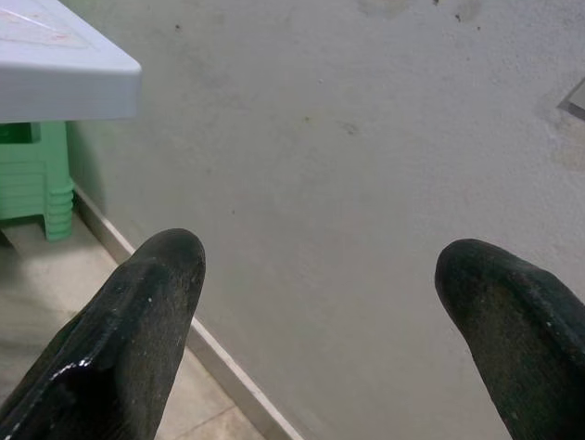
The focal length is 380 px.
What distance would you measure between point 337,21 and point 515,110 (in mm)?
260

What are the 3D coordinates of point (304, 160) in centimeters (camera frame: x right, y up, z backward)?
(1.9, 9.6, -60.6)

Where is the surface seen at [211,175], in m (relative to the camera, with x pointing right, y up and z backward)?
(-0.159, 0.087, -0.745)

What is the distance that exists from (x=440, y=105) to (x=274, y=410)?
705mm

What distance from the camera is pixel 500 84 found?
423 mm

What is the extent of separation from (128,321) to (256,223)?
0.646m

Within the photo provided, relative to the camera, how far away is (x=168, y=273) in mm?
77

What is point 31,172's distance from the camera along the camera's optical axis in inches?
34.88

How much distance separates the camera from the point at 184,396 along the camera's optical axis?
2.822ft

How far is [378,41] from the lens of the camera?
490mm

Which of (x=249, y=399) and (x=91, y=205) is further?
(x=91, y=205)

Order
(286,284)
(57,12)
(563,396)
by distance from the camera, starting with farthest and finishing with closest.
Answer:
(286,284)
(57,12)
(563,396)

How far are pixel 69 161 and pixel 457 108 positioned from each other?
1034mm

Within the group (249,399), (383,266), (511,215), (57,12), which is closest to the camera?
(57,12)

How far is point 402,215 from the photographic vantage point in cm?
53.0

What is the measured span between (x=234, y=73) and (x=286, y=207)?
0.807 feet

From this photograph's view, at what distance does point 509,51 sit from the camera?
0.411 meters

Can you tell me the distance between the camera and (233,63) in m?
0.641

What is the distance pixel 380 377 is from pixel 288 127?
1.437 feet

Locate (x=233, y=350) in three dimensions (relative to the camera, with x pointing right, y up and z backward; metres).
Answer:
(-0.136, -0.299, -0.866)

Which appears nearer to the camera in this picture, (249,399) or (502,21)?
(502,21)

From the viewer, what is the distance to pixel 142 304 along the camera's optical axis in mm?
67

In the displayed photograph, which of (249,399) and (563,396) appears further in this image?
(249,399)
